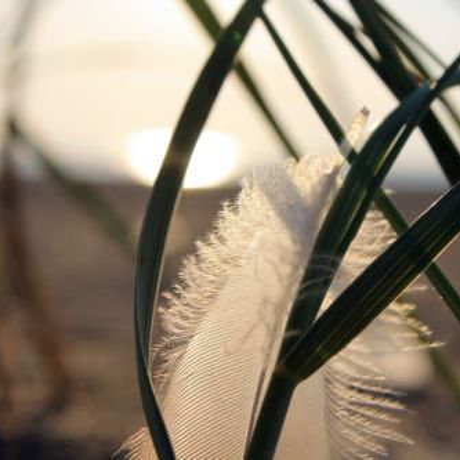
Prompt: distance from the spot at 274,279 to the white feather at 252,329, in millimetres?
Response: 10

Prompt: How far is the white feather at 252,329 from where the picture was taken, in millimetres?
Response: 258

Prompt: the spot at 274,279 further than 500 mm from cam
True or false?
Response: False.

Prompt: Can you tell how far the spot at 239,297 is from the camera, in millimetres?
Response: 260

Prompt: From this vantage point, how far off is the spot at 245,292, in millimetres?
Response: 259

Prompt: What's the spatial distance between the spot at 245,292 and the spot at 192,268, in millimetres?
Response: 10

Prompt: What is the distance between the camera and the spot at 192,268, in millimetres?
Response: 260

